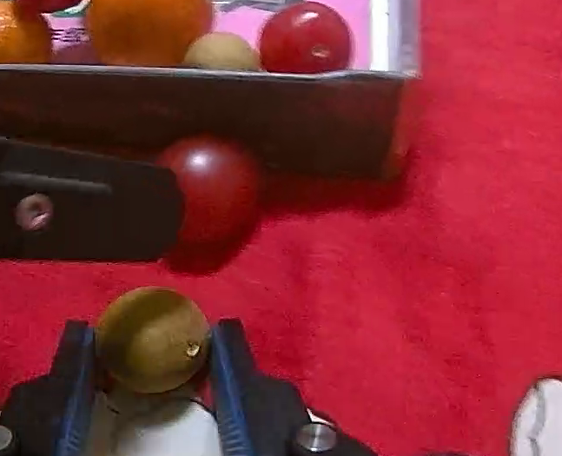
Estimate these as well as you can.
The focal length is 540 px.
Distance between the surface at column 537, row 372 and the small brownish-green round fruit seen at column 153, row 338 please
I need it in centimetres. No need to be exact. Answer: approx 9 centimetres
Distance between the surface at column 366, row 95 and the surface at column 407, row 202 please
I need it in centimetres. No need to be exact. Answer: approx 3 centimetres
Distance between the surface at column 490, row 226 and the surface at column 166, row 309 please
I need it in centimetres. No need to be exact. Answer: approx 9 centimetres
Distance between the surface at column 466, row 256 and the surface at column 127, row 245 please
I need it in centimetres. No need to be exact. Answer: approx 8 centimetres
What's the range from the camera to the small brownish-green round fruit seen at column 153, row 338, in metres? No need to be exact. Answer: I'd estimate 0.11 metres.
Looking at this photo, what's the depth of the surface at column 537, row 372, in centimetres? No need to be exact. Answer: 11 centimetres or so.
